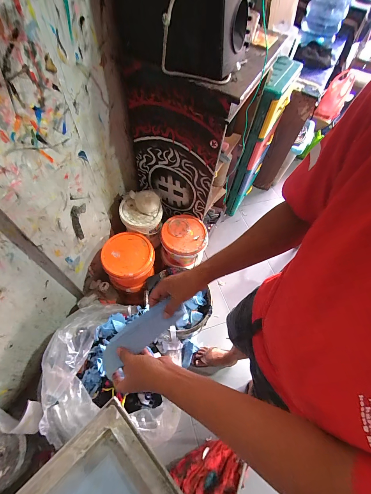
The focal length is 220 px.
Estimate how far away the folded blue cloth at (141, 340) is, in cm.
45.2
